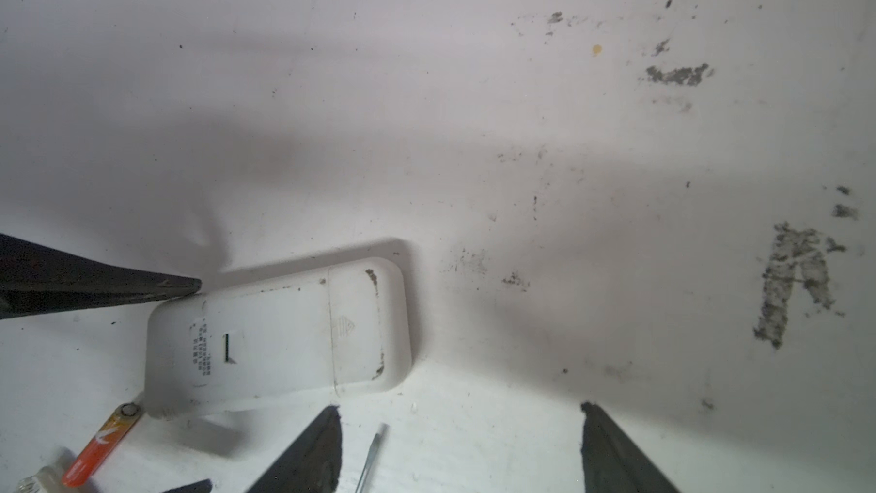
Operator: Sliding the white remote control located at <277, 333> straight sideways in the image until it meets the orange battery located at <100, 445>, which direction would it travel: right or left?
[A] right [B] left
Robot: B
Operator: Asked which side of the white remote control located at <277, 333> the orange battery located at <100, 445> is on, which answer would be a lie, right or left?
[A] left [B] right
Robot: B
